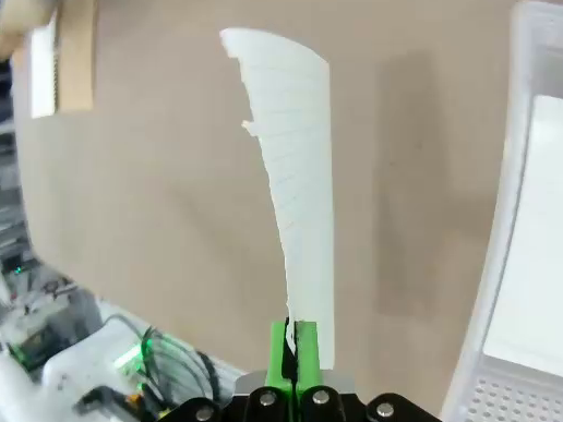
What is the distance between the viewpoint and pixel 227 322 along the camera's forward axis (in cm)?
46.4

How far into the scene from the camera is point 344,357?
1.229 ft

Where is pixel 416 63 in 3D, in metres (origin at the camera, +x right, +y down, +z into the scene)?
(0.098, -0.111, 0.270)

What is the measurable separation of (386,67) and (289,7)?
0.11m

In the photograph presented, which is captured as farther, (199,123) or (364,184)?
(199,123)

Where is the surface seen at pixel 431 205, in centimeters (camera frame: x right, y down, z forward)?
(11.5, -0.5, 28.9)

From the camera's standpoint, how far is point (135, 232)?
536 millimetres

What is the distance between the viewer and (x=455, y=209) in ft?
0.92

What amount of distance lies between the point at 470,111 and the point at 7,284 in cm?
296.0

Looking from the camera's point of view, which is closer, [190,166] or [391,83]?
[391,83]

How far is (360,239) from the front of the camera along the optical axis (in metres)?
0.33

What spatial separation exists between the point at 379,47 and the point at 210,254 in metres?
0.29

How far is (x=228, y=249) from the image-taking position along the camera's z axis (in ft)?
1.41

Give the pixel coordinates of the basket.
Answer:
(515, 88)

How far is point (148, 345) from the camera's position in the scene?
854mm

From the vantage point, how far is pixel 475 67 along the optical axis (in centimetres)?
24.5

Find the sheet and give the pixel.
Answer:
[297, 208]

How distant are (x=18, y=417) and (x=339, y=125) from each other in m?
0.83

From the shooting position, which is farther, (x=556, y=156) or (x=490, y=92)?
(x=490, y=92)
